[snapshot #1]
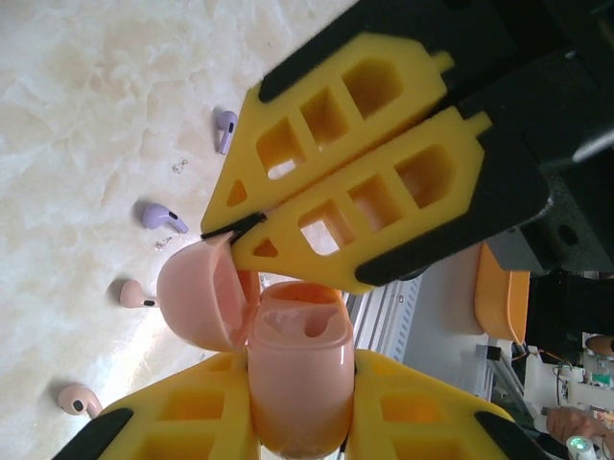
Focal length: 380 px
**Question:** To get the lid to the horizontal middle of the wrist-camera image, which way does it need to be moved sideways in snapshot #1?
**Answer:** right

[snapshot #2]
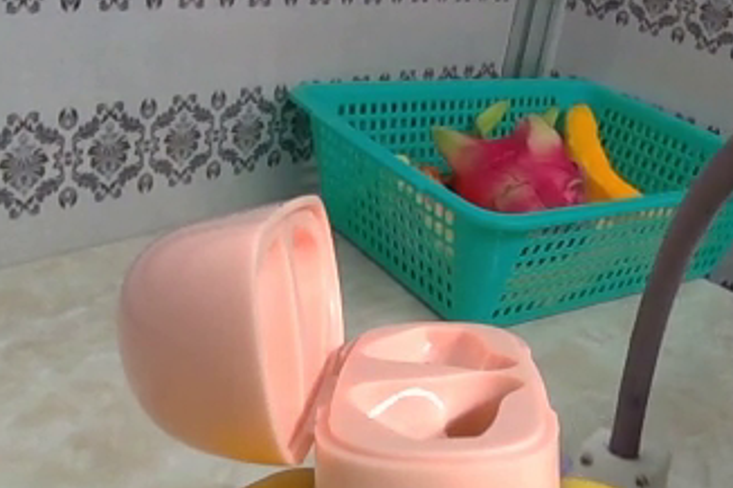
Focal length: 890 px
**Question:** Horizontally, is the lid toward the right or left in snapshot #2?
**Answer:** left

